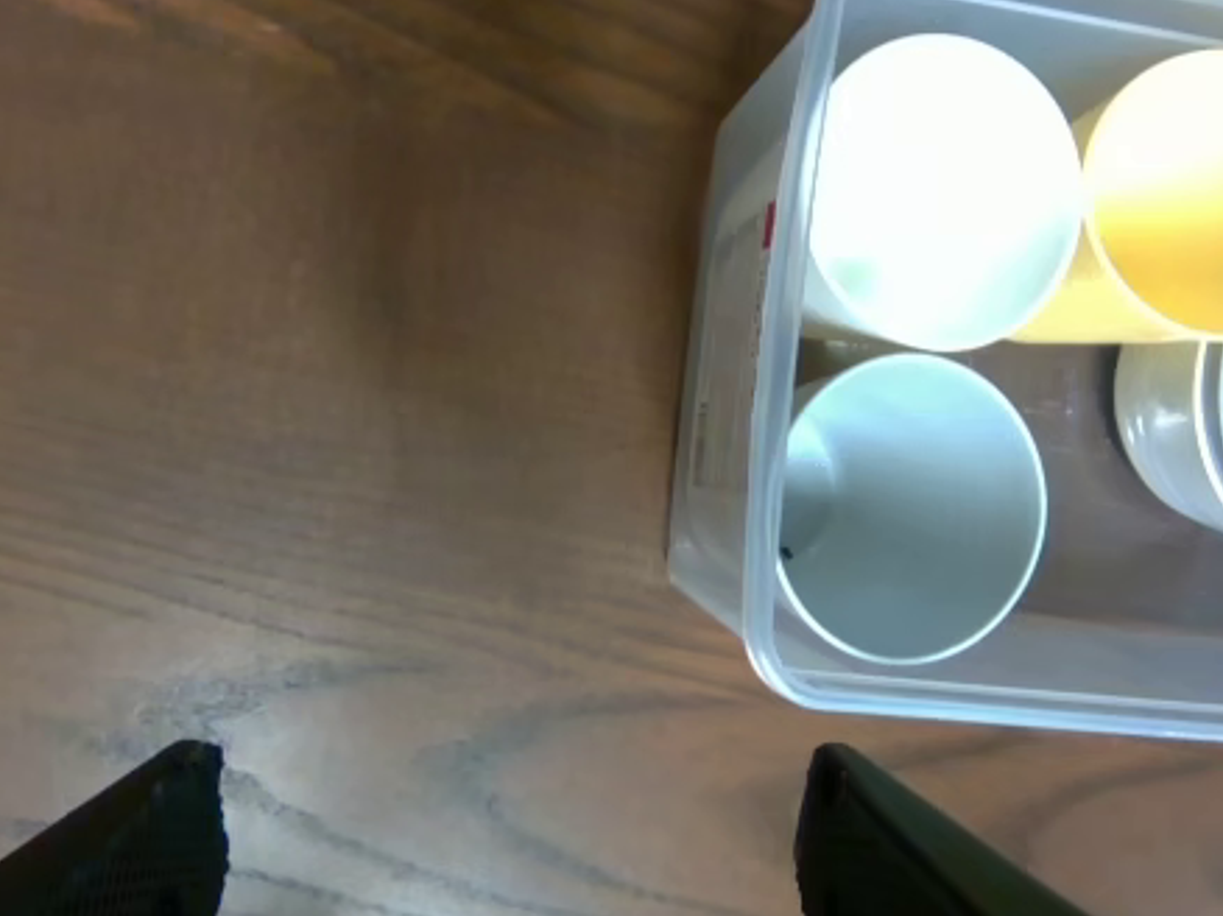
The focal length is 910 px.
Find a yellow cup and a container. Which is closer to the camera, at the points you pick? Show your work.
Yellow cup: at (1221, 230), depth ≈ 25.4 cm
Container: at (1171, 638), depth ≈ 33.5 cm
Depths: 25.4 < 33.5
Closer: yellow cup
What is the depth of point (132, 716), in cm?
28.4
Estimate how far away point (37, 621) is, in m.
0.279
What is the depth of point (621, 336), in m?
0.303
